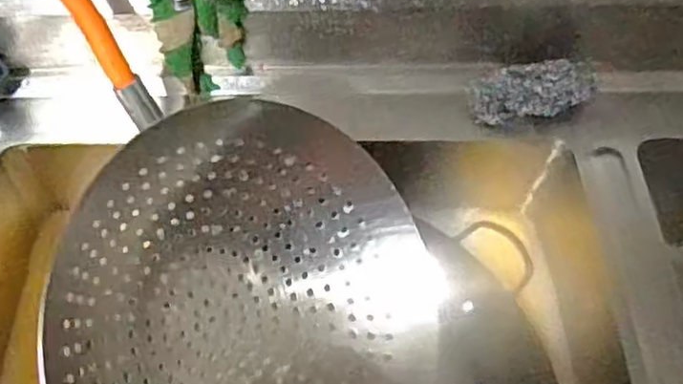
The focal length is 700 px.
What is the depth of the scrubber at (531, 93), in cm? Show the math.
Opposite edges: (469, 102), (595, 82)
Actual size ≈ 11.0 cm
Apparent size = sqrt((595 - 469)^2 + (102 - 82)^2) = 128 px
Depth = focal length * actual size / apparent size = 700 * 11.0 / 128 = 60.2 cm
